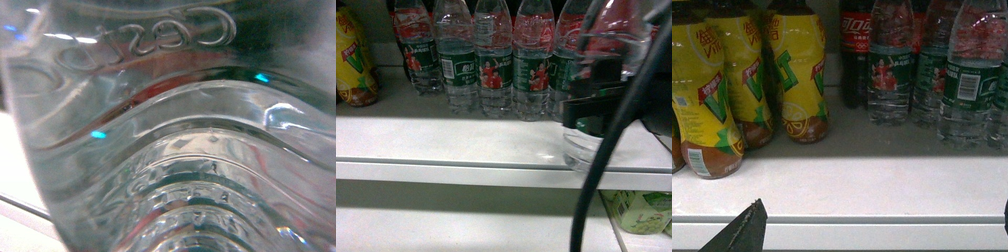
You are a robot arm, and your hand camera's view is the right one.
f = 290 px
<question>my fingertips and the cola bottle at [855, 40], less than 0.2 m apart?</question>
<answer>No.</answer>
